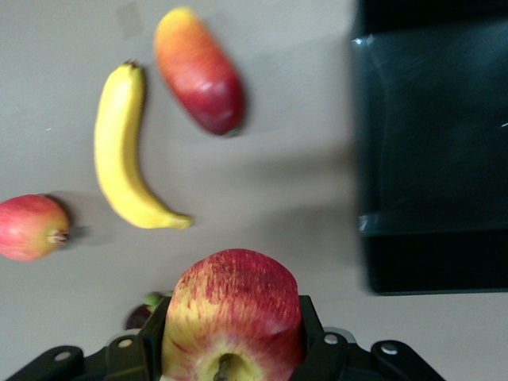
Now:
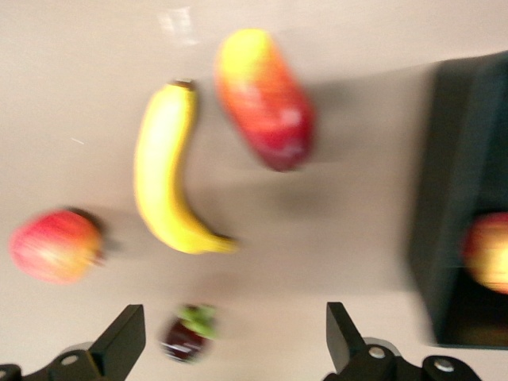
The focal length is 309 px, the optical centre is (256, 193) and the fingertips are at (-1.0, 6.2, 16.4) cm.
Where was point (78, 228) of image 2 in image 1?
[43, 206]
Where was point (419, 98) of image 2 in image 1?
[334, 64]
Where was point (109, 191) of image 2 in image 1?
[77, 175]
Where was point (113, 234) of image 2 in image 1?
[81, 219]
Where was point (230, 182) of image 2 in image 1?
[181, 156]
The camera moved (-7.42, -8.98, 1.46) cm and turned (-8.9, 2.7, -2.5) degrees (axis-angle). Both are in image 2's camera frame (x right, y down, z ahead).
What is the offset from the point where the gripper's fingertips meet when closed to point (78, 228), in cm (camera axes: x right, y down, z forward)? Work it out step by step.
Same point in image 1: (43, 206)
Lens distortion: small
Corrected for the turn = (43, 206) rotated by (8.9, -2.7, 2.5) degrees = (20, 147)
Shift in y = 147 - 228 = -81 px
Pixels from centre = 147 - 193 = -46 px
Depth = (focal length * move down - pixels from centre * move ahead) / shift = (309 * (-8.98) - (-46) * 1.46) / (-81) = (-2774.82 - (-67.16)) / (-81) = -2707.66 / (-81) = 33.4 cm
Right of the camera: about -19.5 cm
Down from the camera: about 3.7 cm
From the fingertips = (right, down, depth) - fingertips = (-19.5, 3.7, 33.4) - (-1.0, 6.2, 16.4) = (-18.5, -2.5, 17.0) cm
Between the fingers? no
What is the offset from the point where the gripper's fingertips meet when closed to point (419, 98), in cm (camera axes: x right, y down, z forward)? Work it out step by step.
Same point in image 1: (334, 64)
Lens distortion: small
Corrected for the turn = (334, 64) rotated by (8.9, -2.7, 2.5) degrees = (331, 9)
Shift in y = 9 - 98 = -89 px
Pixels from centre = 9 - 193 = -184 px
Depth = (focal length * move down - pixels from centre * move ahead) / shift = (309 * (-8.98) - (-184) * 1.46) / (-89) = (-2774.82 - (-268.64)) / (-89) = -2506.18 / (-89) = 28.2 cm
Right of the camera: about 15.1 cm
Down from the camera: about -8.8 cm
From the fingertips = (right, down, depth) - fingertips = (15.1, -8.8, 28.2) - (-1.0, 6.2, 16.4) = (16.1, -15.0, 11.8) cm
Between the fingers? no
